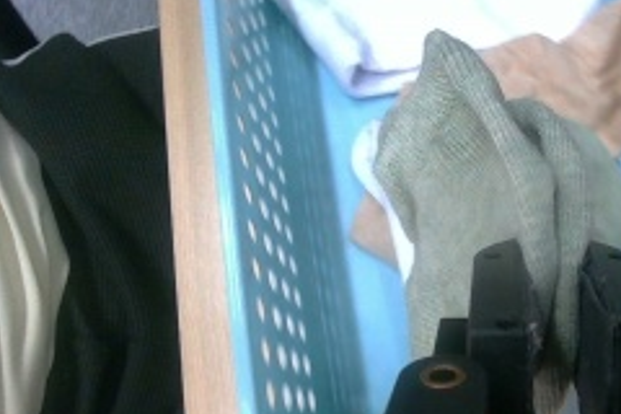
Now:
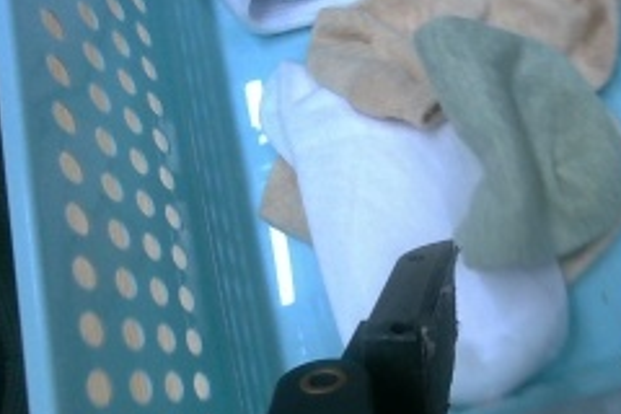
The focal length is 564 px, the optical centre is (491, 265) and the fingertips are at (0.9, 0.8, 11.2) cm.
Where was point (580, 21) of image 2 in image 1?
[604, 107]
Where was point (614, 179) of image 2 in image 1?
out of view
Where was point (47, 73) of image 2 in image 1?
[237, 125]
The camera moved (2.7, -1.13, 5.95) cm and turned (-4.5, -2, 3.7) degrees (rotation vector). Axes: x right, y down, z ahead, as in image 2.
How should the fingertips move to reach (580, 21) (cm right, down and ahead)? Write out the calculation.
In image 1: (604, 107)
Lens distortion: small
Corrected for the turn = (604, 107) rotated by (4.5, 2, -3.7) degrees = (616, 49)
Shift in x = 616 - 580 = 36 px
Pixels from centre = 616 - 491 = 125 px
Depth = (focal length * move right - pixels from centre * move ahead) / shift = (564 * 2.7 - 125 * 5.95) / 36 = (1522.8 - 743.75) / 36 = 779.05 / 36 = 21.6 cm
Right of the camera = (x - centre x) * depth / focal length = (580 - 491) * 21.6 / 564 = 3.4 cm
Down from the camera = (y - centre y) * depth / focal length = (21 - 265) * 21.6 / 564 = -9.3 cm
From the fingertips = (right, down, depth) - fingertips = (3.4, -9.3, 21.6) - (0.9, 0.8, 11.2) = (2.5, -10.1, 10.4) cm
Between the fingers? no
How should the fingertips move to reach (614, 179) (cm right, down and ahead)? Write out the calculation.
In image 1: out of view, so can't triangulate
Depth by eye ~ 19.2 cm
Right of the camera = (x - centre x) * depth / focal length = (614 - 491) * 19.2 / 564 = 4.2 cm
Down from the camera = (y - centre y) * depth / focal length = (179 - 265) * 19.2 / 564 = -2.9 cm
From the fingertips = (right, down, depth) - fingertips = (4.2, -2.9, 19.2) - (0.9, 0.8, 11.2) = (3.3, -3.7, 8.0) cm
Between the fingers? no
